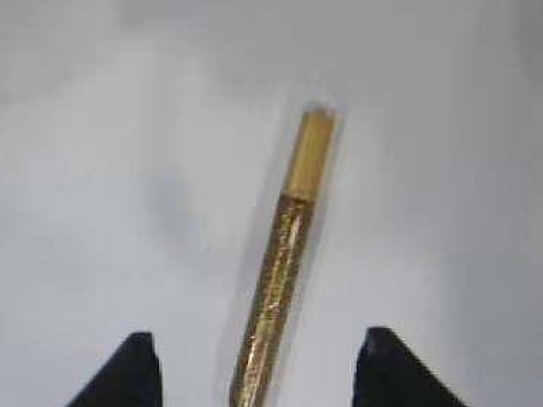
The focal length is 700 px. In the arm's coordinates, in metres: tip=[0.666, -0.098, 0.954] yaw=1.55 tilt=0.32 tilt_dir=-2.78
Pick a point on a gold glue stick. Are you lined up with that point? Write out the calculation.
Gold glue stick: pixel (281, 274)
Going straight down, the gripper lands at: (291, 221)
Offset right in the image ≈ -0.004 m
Offset up in the image ≈ -0.020 m
Image right, in the arm's axes = (cos(yaw), sin(yaw)) = (cos(1.55), sin(1.55)) = (0.021, 1.000)
Image up, in the arm's axes = (-sin(yaw), cos(yaw)) = (-1.000, 0.021)
Move = offset right × image right + offset up × image up = -0.004 × (0.021, 1.000) + (-0.020) × (-1.000, 0.021) = (0.020, -0.004) m
Goal = tip + move = (0.666, -0.098) + (0.020, -0.004) = (0.686, -0.102) m
Length of the move = √(0.020² + (-0.004)²) = 0.02040 m
Lined up (within 0.02 m)? 0.02040 ≥ 0.02, so no
